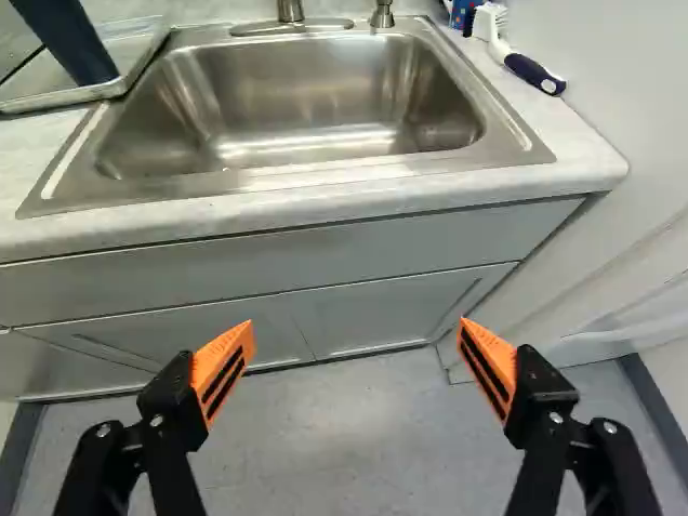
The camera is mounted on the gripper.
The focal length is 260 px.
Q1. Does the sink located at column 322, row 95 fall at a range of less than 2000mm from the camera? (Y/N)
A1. Y

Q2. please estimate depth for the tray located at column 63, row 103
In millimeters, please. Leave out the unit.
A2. 401

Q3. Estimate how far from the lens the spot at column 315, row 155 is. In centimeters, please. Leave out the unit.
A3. 65.8

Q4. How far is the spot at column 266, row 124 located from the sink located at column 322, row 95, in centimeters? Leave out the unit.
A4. 15.2

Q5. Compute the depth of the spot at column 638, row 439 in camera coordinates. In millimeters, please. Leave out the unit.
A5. 828

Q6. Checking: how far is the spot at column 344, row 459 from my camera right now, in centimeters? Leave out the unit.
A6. 83.1

